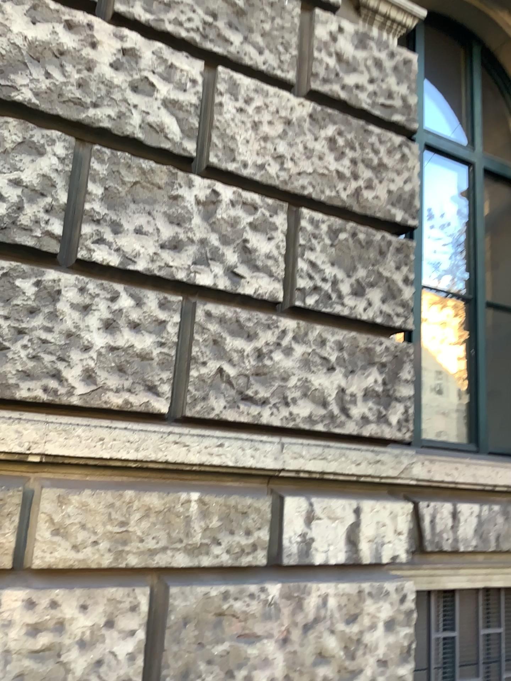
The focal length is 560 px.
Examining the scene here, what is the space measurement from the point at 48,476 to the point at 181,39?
177 cm

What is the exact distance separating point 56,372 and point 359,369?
1.25 m

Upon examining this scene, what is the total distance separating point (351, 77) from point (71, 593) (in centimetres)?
248

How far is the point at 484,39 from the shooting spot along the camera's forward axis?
161 inches

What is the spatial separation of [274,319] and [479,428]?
191cm

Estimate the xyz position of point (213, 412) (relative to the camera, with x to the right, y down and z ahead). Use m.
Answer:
(-0.16, 0.30, 2.12)

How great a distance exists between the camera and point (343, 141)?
2.61 metres

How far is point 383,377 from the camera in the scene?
8.22 feet

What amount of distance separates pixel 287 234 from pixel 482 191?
215 cm

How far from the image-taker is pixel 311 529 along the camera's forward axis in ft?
7.25

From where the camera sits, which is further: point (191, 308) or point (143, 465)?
point (191, 308)

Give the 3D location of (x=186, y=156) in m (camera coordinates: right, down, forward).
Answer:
(-0.27, -0.70, 2.24)

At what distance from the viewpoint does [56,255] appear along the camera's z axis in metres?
1.96

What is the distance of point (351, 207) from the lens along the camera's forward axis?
2.59m

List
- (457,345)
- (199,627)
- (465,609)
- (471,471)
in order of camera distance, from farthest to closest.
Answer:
1. (457,345)
2. (465,609)
3. (471,471)
4. (199,627)

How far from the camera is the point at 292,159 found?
8.13ft

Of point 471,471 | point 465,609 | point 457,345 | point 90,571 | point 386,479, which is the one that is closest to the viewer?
point 90,571

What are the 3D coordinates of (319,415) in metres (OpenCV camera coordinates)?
(0.27, 0.34, 2.32)

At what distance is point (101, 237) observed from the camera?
2021 millimetres

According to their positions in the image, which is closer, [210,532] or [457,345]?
[210,532]

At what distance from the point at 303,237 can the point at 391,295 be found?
20.5 inches

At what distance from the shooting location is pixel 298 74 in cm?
260

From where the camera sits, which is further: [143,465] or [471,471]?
[471,471]
